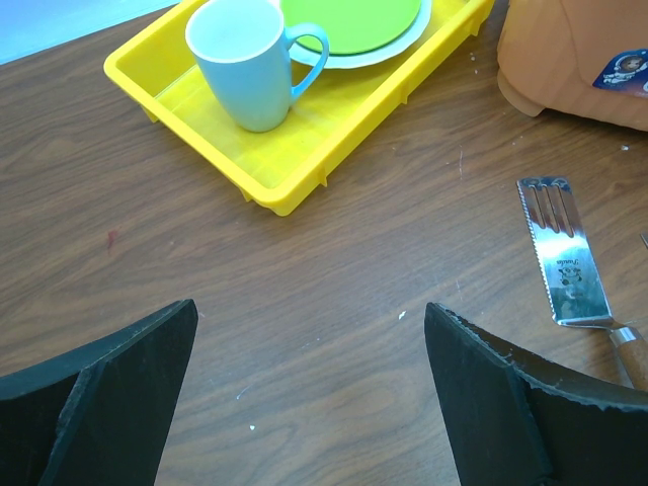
<question>Where along the depth axis is the surface at (430, 376), counting from the camera?
A. 138 cm
B. 66 cm
C. 31 cm</question>
<answer>C</answer>
<question>Checking: how far is the surface at (139, 93) from my camera right now?
A. 23 cm
B. 37 cm
C. 94 cm
D. 59 cm</question>
<answer>B</answer>
<question>How much distance lies between the surface at (472, 438) and the surface at (354, 165), point to point?
A. 19 cm
B. 11 cm
C. 7 cm
D. 32 cm</question>
<answer>D</answer>
<question>From where this photo was taken, how far away is the surface at (354, 165)?
A. 25 cm
B. 39 cm
C. 61 cm</question>
<answer>B</answer>
<question>Length of the straight line joining the surface at (139, 93) and the surface at (438, 469)?
A. 79 cm
B. 41 cm</question>
<answer>B</answer>
<question>Please report the distance between the lens and the surface at (219, 450).
A. 47 cm
B. 74 cm
C. 30 cm</question>
<answer>C</answer>
<question>depth from camera for the surface at (420, 425)
A. 19 cm
B. 30 cm
C. 8 cm
D. 12 cm</question>
<answer>B</answer>
